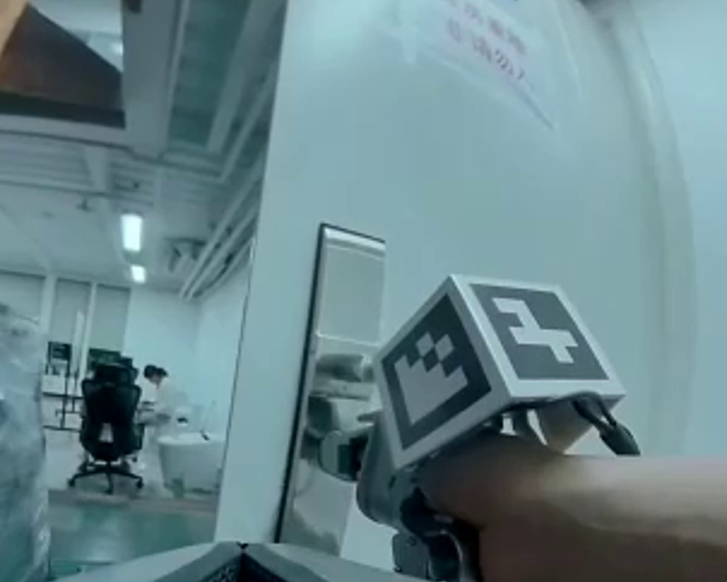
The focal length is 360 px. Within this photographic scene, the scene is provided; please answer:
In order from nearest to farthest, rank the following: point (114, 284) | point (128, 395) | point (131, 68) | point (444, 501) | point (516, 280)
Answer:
1. point (444, 501)
2. point (516, 280)
3. point (131, 68)
4. point (128, 395)
5. point (114, 284)

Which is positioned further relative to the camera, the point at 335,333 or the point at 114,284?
the point at 114,284

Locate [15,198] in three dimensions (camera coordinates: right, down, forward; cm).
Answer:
(-280.2, -98.0, 218.9)

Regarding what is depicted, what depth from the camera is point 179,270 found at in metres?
3.049

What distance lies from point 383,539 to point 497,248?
0.341 m

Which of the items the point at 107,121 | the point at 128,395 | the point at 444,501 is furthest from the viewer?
the point at 128,395

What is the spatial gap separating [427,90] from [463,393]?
0.397m

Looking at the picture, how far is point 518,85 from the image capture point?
1.795 ft

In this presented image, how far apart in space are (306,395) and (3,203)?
3634mm

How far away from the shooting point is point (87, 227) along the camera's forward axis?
8.511 ft

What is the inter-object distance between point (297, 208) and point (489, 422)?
23.8 centimetres

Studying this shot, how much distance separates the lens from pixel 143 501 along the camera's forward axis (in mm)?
1903

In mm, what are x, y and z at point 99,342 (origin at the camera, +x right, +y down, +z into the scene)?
(-2350, 394, 2687)

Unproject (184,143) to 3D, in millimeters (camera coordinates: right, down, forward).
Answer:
(-1123, -1050, 2228)

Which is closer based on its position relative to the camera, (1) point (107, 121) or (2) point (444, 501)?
(2) point (444, 501)

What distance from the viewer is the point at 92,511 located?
59.14 inches

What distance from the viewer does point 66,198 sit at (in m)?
2.413

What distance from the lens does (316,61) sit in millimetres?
358

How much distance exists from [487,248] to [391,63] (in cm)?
23.1

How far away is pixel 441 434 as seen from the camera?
147 millimetres

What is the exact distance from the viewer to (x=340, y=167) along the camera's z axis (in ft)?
1.145

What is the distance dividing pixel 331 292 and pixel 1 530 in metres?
0.929

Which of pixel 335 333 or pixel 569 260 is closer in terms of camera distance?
pixel 335 333
